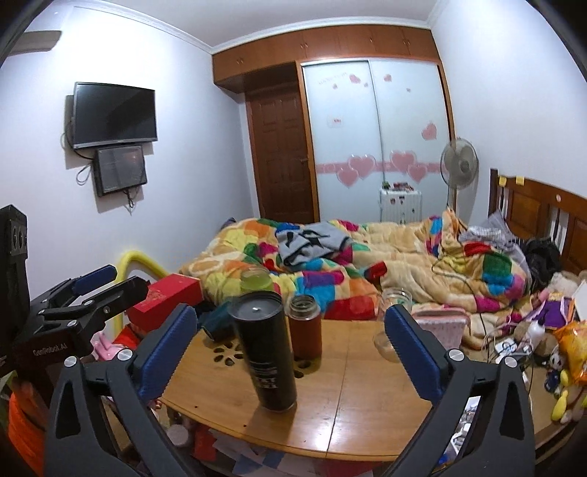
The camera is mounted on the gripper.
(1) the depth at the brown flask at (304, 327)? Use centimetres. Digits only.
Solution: 37.8
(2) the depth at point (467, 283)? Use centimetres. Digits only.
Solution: 62.9
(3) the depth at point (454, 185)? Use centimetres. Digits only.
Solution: 145.8
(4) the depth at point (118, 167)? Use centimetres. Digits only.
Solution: 108.0
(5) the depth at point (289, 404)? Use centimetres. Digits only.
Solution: 28.4
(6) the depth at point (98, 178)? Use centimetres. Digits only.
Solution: 94.5
